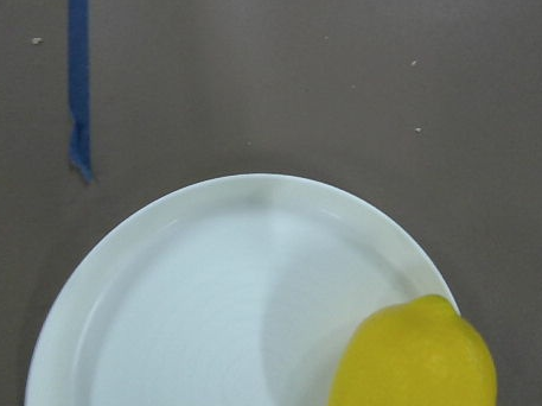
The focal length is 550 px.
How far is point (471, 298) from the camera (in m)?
0.26
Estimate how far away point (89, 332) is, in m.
0.23
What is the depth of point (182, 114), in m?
0.26
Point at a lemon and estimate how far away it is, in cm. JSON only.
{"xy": [416, 374], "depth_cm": 18.8}
